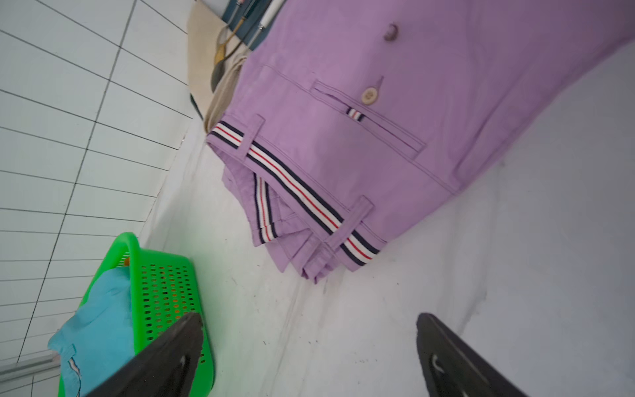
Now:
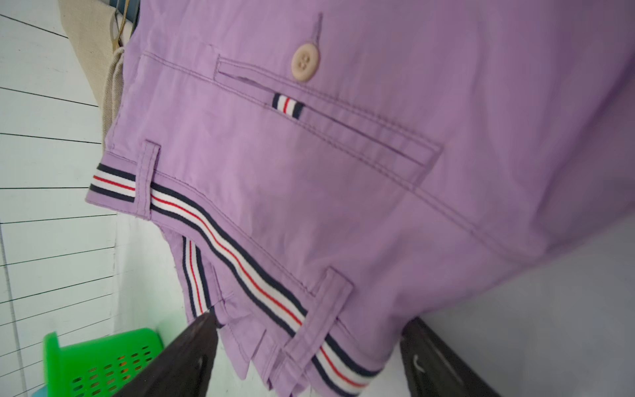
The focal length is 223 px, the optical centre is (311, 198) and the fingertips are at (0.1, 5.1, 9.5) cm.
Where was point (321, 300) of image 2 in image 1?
[354, 212]
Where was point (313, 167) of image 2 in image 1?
[362, 145]
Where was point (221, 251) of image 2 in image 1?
[291, 188]
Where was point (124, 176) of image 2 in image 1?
[236, 132]
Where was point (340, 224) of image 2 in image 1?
[370, 174]
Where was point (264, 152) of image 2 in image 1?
[334, 134]
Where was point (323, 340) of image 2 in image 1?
[350, 233]
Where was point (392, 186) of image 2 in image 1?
[401, 159]
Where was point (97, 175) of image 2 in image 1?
[219, 127]
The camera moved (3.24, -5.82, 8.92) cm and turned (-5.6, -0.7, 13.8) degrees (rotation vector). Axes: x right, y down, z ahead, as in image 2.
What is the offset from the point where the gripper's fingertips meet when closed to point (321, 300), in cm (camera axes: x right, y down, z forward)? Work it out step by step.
In image 1: (354, 212)
Lens distortion: small
With the camera's turn undone = (354, 212) rotated by (5.6, 0.7, -13.8) degrees = (356, 179)
Parallax in y = 179 - 300 = -121 px
Pixels from centre = 179 - 198 = -19 px
Depth = (focal length * move down - pixels from centre * move ahead) / parallax = (223 * (-5.82) - (-19) * 8.92) / (-121) = (-1297.86 - (-169.48)) / (-121) = -1128.38 / (-121) = 9.3 cm
Right of the camera: about 0.4 cm
Down from the camera: about 4.0 cm
Offset = (right, down, depth) - fingertips = (0.4, 4.0, 9.3) - (0.1, 5.1, 9.5) = (0.3, -1.1, -0.2) cm
If I closed now, would that point be between the fingertips? maybe
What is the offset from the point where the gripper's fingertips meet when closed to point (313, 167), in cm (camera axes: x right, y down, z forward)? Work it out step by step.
In image 1: (362, 145)
Lens distortion: small
With the camera's turn undone = (362, 145) rotated by (5.6, 0.7, -13.8) degrees = (349, 110)
Parallax in y = 110 - 167 = -57 px
Pixels from centre = 110 - 198 = -88 px
Depth = (focal length * move down - pixels from centre * move ahead) / parallax = (223 * (-5.82) - (-88) * 8.92) / (-57) = (-1297.86 - (-784.96)) / (-57) = -512.9 / (-57) = 9.0 cm
Right of the camera = (x - centre x) * depth / focal length = (313 - 311) * 9.0 / 223 = 0.1 cm
Down from the camera = (y - centre y) * depth / focal length = (167 - 198) * 9.0 / 223 = -1.3 cm
Offset = (right, down, depth) - fingertips = (0.1, -1.3, 9.0) - (0.1, 5.1, 9.5) = (0.0, -6.4, -0.5) cm
If I closed now, would that point be between the fingertips? no
